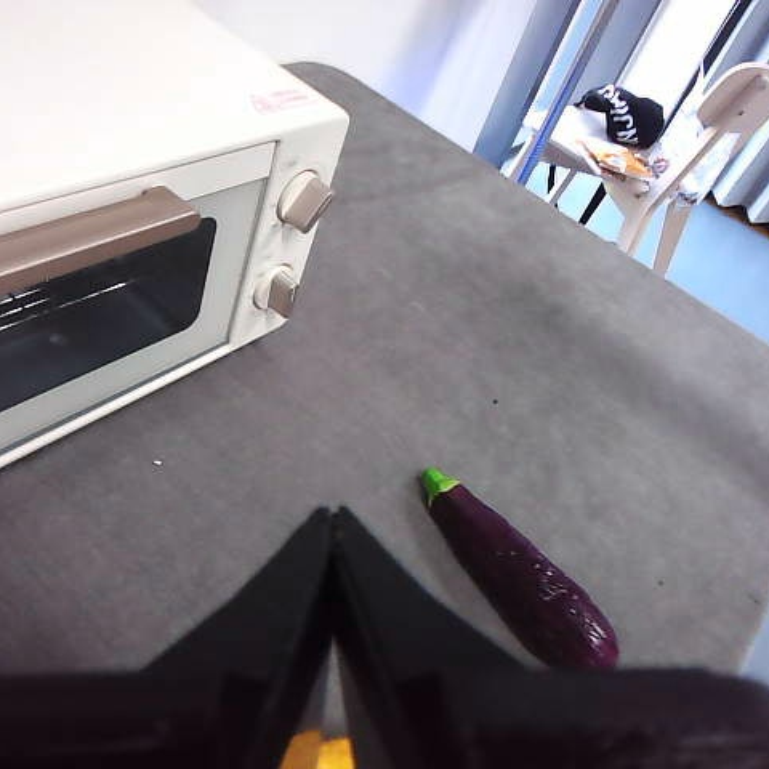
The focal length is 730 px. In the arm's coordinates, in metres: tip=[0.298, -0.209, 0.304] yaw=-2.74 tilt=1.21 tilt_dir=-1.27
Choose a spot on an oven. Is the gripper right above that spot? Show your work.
Oven: pixel (48, 242)
Where the gripper would land: below the image
Offset right in the image ≈ -0.102 m
Offset up in the image ≈ 0.199 m
Image right, in the arm's axes = (cos(yaw), sin(yaw)) = (cos(-2.74), sin(-2.74)) = (-0.920, -0.391)
Image up, in the arm's axes = (-sin(yaw), cos(yaw)) = (0.391, -0.920)
Move = offset right · image right + offset up · image up = -0.102 · (-0.920, -0.391) + 0.199 · (0.391, -0.920) = (0.172, -0.143) m
Target = tip + move = (0.298, -0.209) + (0.172, -0.143) = (0.470, -0.352) m
Distance to move = √(0.172² + (-0.143)²) = 0.224 m
Lined up (within 0.02 m)? 0.224 ≥ 0.02, so no
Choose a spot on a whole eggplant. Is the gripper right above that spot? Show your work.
Whole eggplant: pixel (521, 572)
Where the gripper would land: below the image
Offset right in the image ≈ 0.185 m
Offset up in the image ≈ 0.190 m
Image right, in the arm's axes = (cos(yaw), sin(yaw)) = (cos(-2.74), sin(-2.74)) = (-0.920, -0.391)
Image up, in the arm's axes = (-sin(yaw), cos(yaw)) = (0.391, -0.920)
Move = offset right · image right + offset up · image up = 0.185 · (-0.920, -0.391) + 0.190 · (0.391, -0.920) = (-0.096, -0.247) m
Target = tip + move = (0.298, -0.209) + (-0.096, -0.247) = (0.202, -0.456) m
Distance to move = √((-0.096)² + (-0.247)²) = 0.265 m
Lined up (within 0.02 m)? 0.265 ≥ 0.02, so no
